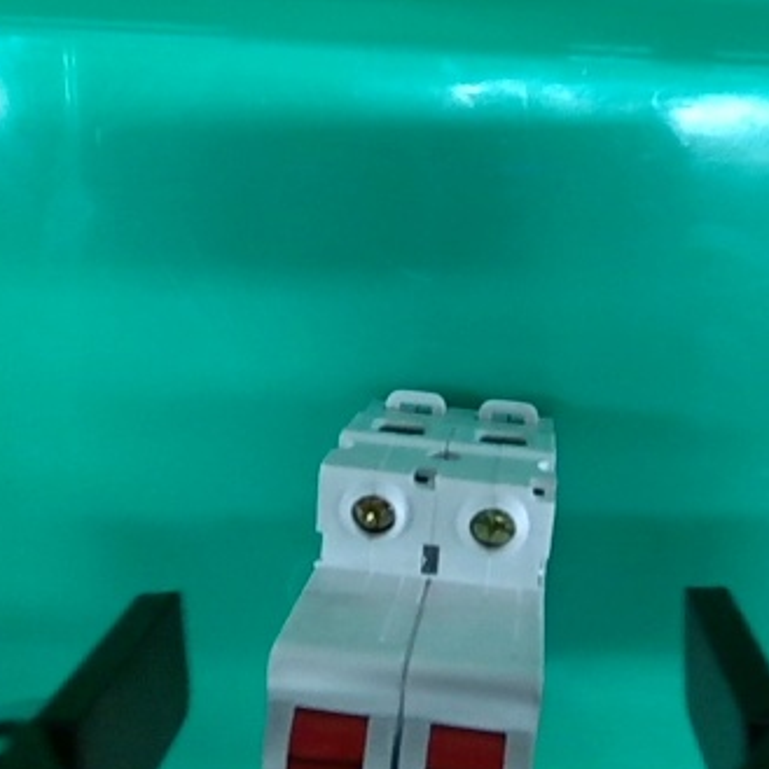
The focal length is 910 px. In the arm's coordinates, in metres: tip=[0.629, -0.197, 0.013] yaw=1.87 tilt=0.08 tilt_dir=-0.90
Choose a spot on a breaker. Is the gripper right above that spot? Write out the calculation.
Breaker: pixel (419, 653)
Going straight down, the gripper lands at: (434, 611)
Error right in the picture ≈ 0.004 m
Error up in the picture ≈ 0.017 m, ignoring height (the point only appears below the landing spot because of the viewpoint)
Picture right, in the arm's axes = (cos(yaw), sin(yaw)) = (cos(1.87), sin(1.87)) = (-0.295, 0.956)
Picture up, in the arm's axes = (-sin(yaw), cos(yaw)) = (-0.956, -0.295)
Move = error right · picture right + error up · picture up = 0.004 · (-0.295, 0.956) + 0.017 · (-0.956, -0.295) = (-0.017, -0.001) m
New position = tip + move = (0.629, -0.197) + (-0.017, -0.001) = (0.612, -0.198) m
Length of the move = √((-0.017)² + (-0.001)²) = 0.017 m
Lined up (within 0.02 m)? 0.017 < 0.02, so yes
